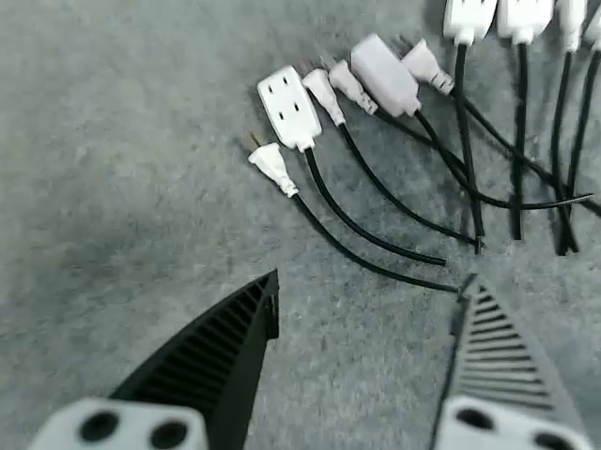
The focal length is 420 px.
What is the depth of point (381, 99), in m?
0.28
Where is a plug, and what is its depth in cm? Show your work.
Position in the image: (266, 157)
Edges: (263, 173), (280, 154)
Apparent span = √((280 − 263)² + (173 − 154)²) = 25 px
Physical span ≈ 1.7 cm
Distance = focal length × physical span / apparent span = 420 × 1.7 / 25 = 28.6 cm
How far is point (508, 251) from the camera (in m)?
0.27
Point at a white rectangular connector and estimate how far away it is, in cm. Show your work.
Position in the image: (377, 65)
Edges: (359, 43), (414, 113)
Apparent span = √((414 − 359)² + (113 − 43)²) = 89 px
Physical span ≈ 5.7 cm
Distance = focal length × physical span / apparent span = 420 × 5.7 / 89 = 26.9 cm
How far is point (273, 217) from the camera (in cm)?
29.9
